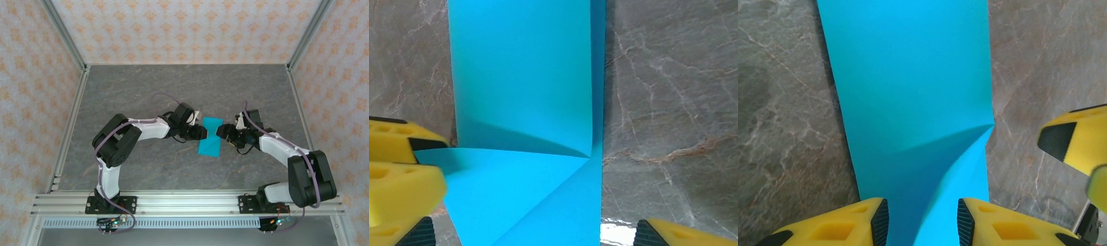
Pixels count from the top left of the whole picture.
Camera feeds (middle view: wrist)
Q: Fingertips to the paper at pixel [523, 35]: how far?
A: ~3.4 in
